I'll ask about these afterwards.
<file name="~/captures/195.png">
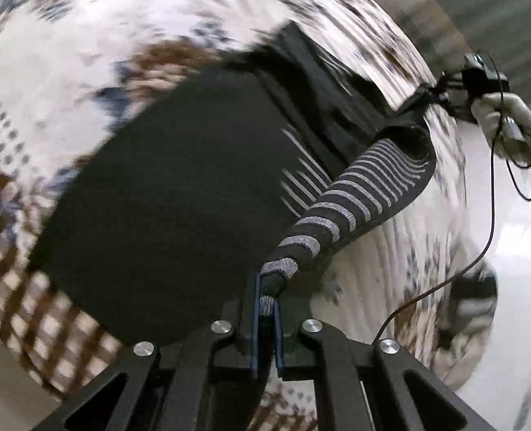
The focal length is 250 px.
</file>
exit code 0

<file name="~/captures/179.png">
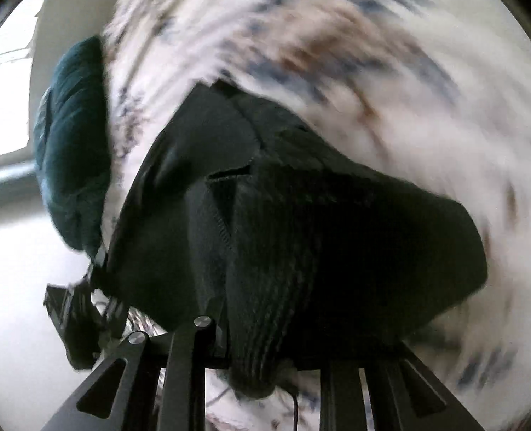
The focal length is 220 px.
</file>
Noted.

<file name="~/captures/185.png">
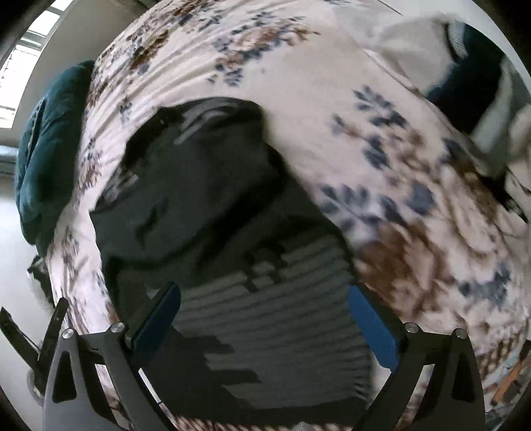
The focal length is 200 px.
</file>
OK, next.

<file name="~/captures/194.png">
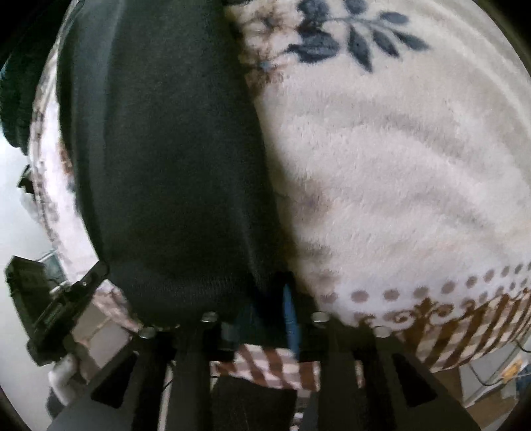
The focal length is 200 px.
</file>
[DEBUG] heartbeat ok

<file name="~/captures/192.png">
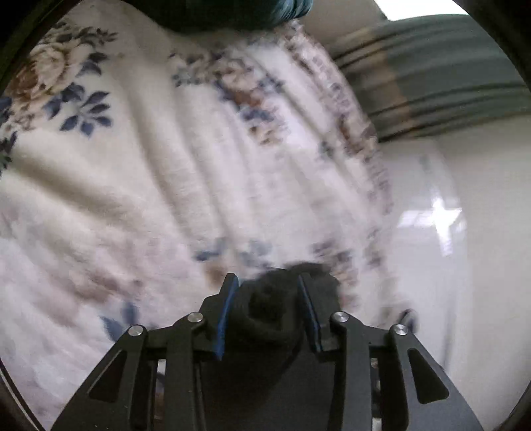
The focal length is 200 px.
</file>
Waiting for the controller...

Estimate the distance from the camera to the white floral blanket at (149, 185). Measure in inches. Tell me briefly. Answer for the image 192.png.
5.6 in, roughly.

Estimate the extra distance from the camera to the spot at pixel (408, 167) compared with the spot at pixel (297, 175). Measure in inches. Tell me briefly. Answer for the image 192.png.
27.5 in behind.

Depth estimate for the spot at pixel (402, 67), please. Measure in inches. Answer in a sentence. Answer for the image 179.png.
It's roughly 4.8 in from the lens.

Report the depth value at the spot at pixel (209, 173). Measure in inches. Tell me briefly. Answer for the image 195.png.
10.4 in from the camera.

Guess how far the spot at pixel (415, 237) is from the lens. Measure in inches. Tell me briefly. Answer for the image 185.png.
Approximately 9.2 in.

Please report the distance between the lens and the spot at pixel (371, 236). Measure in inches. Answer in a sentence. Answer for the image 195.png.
The spot at pixel (371, 236) sits about 15.1 in away.

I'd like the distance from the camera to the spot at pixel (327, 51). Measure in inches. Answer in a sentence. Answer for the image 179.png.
It's about 6.1 in away.

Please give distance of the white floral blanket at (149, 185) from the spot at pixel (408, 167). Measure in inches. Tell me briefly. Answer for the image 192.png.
Best guess: 53.5 in.

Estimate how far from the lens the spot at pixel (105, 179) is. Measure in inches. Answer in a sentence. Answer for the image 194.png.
It's 5.3 in away.

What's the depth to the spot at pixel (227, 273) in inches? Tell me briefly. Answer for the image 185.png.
About 11.6 in.

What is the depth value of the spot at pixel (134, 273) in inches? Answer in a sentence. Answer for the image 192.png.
I'd say 4.8 in.

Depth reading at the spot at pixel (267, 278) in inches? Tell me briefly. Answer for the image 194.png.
Looks like 5.0 in.

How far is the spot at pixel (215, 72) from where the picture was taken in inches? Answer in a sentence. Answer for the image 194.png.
That's 3.2 in.

